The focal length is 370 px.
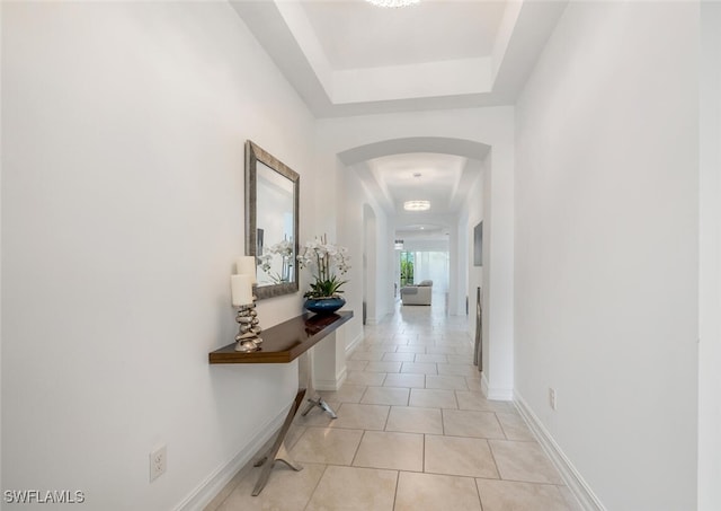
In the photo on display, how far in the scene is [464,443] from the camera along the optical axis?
8.26 ft

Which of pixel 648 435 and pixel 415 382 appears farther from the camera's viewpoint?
pixel 415 382

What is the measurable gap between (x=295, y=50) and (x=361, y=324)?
168 inches

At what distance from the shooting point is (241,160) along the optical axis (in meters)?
2.19

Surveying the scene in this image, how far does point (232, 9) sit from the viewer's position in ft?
6.93

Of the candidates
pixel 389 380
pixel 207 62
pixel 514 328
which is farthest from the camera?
pixel 389 380

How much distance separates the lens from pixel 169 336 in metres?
1.57

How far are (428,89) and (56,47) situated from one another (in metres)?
2.63

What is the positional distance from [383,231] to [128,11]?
25.5ft

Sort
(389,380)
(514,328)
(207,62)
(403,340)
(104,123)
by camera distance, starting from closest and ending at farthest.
(104,123) → (207,62) → (514,328) → (389,380) → (403,340)

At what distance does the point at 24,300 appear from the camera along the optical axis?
1.02 metres

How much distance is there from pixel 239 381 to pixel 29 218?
4.72ft

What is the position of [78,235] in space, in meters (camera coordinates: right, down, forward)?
(-0.90, -0.06, 1.17)

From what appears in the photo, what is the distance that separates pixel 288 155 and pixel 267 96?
0.49 m

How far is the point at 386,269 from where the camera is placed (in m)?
9.61

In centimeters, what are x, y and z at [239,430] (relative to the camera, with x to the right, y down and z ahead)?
(-72, 104, 218)

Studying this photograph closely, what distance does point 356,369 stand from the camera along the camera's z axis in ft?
14.3

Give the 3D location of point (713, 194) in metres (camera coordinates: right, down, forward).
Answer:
(1.03, -0.18, 1.07)

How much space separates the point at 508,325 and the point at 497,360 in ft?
1.10

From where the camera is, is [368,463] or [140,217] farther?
[368,463]

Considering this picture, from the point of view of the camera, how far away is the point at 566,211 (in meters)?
2.08

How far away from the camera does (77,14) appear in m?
1.18

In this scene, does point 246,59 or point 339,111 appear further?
point 339,111
